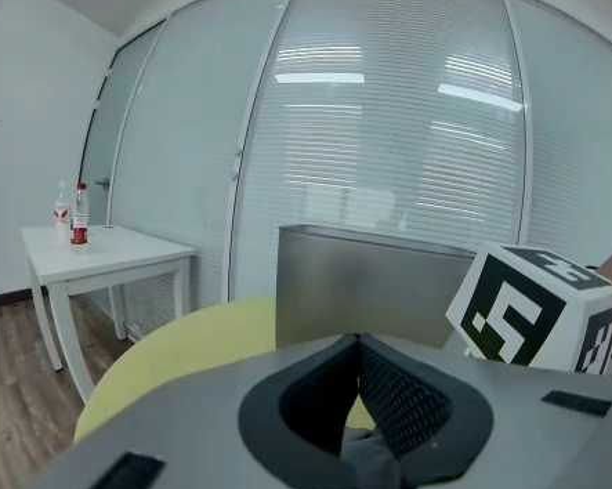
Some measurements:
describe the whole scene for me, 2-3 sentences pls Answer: A wide-angle view from a gripper, with its dark textured fingers at the bottom, over a round yellow-green surface holding a grey box-like object. A white cube with black marker patterns is on the right, and a white table with two bottles stands on the left. Behind them are frosted glass partitions with blinds, and the floor looks like wood.
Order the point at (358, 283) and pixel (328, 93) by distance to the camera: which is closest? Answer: the point at (358, 283)
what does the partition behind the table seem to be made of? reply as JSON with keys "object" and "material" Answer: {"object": "partition", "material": "glass"}
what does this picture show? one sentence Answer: A gripper's view of a room with a grey box-like object on a round yellow-green surface, a black-and-white marker cube to the right, and a white table with bottles by a glass partition.
